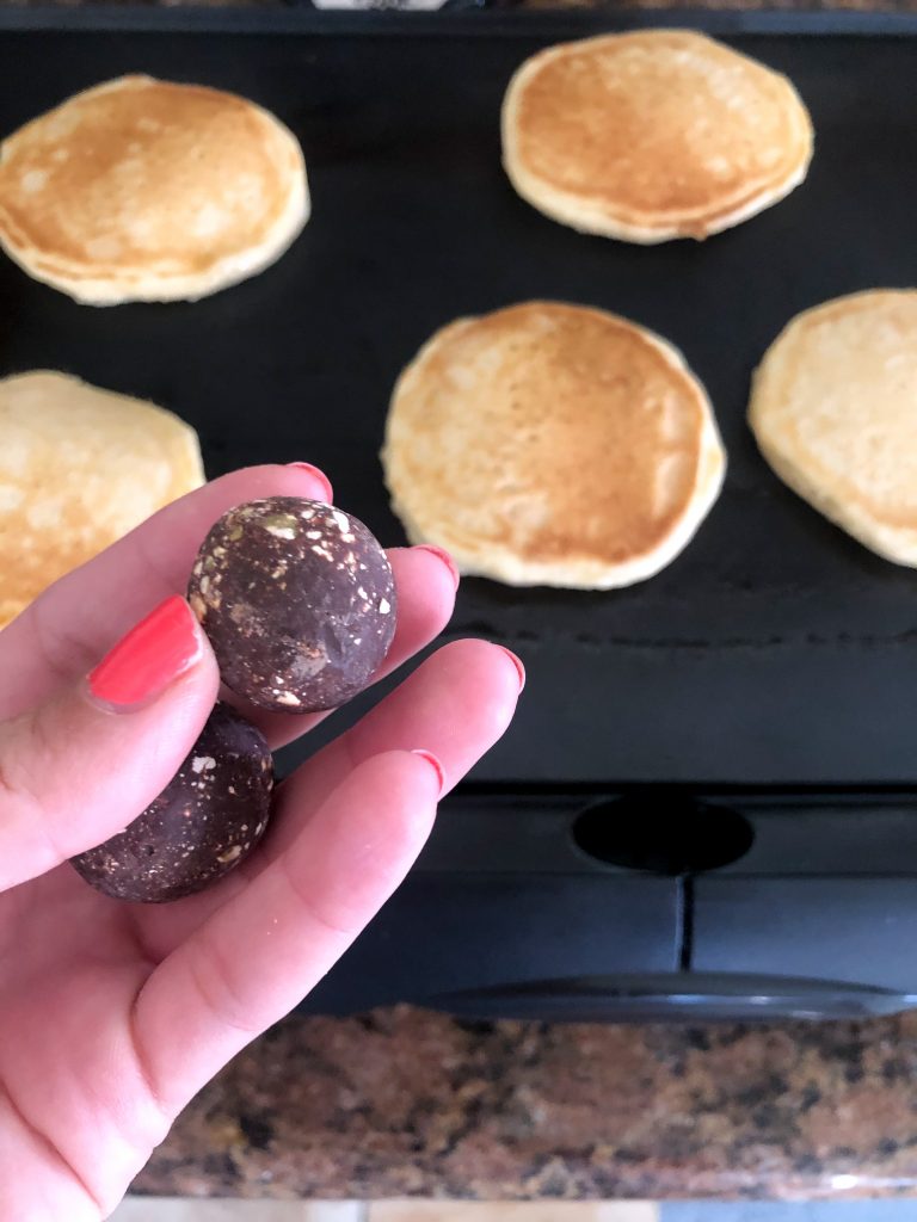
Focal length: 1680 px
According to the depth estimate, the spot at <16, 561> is forty-nine centimetres from the camera.
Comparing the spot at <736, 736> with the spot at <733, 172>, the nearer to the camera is the spot at <736, 736>.
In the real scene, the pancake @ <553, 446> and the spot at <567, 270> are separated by seven centimetres, point to point.
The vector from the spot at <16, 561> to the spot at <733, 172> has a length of twenty-six centimetres.
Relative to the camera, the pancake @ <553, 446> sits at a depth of fifty-one centimetres.
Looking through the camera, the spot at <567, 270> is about fifty-five centimetres away.
